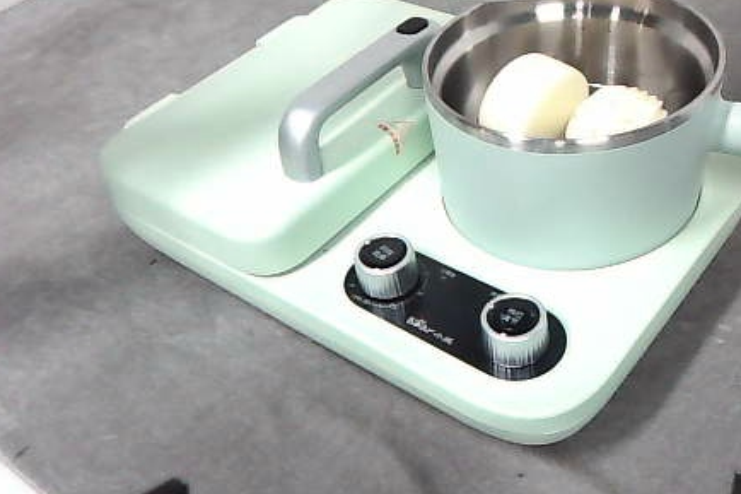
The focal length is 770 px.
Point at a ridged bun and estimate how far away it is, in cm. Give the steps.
Pixel: (613, 113)
Edges: (569, 122), (656, 97)
Size in the image = √((656 − 569)² + (122 − 97)²) = 91 px
Physical size ≈ 4.7 cm
Distance from the camera = focal length × physical size ÷ size in the image = 770 × 4.7 ÷ 91 = 39.8 cm
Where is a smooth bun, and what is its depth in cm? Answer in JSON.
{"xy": [531, 96], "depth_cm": 41.4}
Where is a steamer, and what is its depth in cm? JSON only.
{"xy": [583, 164], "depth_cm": 36.6}
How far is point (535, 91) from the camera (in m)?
0.415
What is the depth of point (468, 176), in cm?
40.4
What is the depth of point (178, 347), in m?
0.483
